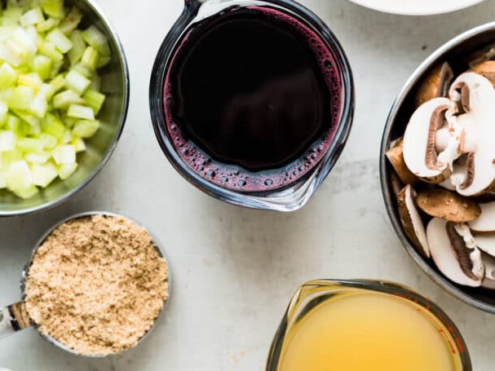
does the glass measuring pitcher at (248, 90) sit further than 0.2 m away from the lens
Yes
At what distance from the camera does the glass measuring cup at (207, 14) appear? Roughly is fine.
0.57 m
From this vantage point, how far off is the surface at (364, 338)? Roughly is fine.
0.56 m
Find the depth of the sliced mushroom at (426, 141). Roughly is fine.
0.55 m
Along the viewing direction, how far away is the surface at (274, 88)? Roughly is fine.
0.57 m
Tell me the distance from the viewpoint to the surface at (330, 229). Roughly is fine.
0.63 m
